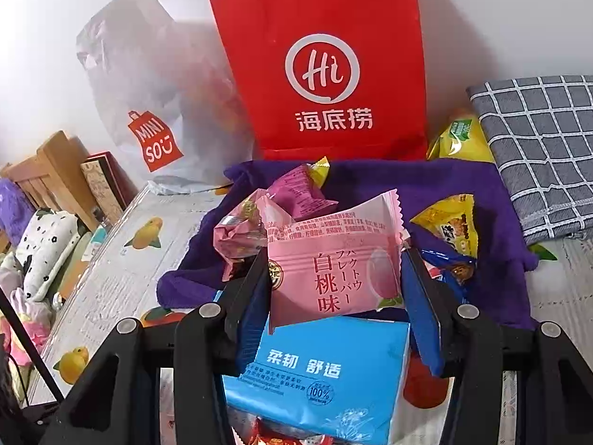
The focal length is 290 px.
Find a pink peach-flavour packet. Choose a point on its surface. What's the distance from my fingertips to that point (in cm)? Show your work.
Where the fingertips would meet: pixel (342, 260), depth ≈ 12.9 cm
Pink peach-flavour packet: pixel (337, 263), depth ≈ 10.6 cm
Ahead = object depth − fingertip depth = 10.6 − 12.9 = -2.3 cm
Right of the fingertips ≈ -0.2 cm
Down from the fingertips ≈ -0.6 cm
Distance = √(ahead² + right² + down²) = √((-2.3)² + (-0.2)² + (-0.6)²) = 2.4 cm
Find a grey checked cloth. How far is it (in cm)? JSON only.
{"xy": [576, 145], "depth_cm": 29.0}
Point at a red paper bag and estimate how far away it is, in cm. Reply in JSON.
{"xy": [324, 44], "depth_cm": 28.6}
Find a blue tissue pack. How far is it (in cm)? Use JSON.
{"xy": [332, 376], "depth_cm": 15.0}
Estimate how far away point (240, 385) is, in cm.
15.0
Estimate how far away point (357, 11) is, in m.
0.258
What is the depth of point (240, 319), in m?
0.072
